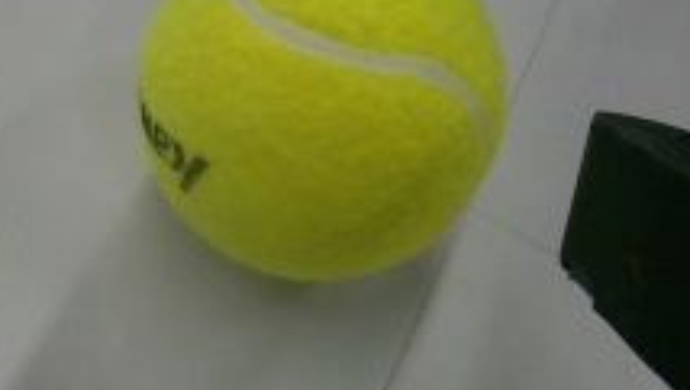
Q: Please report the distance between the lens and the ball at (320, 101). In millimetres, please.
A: 102
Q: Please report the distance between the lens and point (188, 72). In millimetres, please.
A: 107
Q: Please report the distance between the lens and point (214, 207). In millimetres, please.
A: 114
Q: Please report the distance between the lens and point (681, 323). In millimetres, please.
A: 85
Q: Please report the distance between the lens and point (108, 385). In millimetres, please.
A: 129
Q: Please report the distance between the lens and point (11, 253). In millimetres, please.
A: 135
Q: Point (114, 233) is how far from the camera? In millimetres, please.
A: 143
